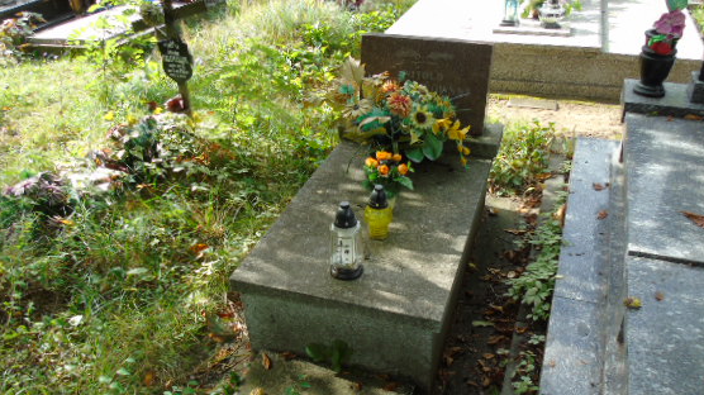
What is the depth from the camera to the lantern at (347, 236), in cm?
191.8
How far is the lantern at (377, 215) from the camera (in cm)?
196.3
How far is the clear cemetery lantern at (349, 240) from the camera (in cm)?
191.8
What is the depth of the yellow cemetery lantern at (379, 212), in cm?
196.3
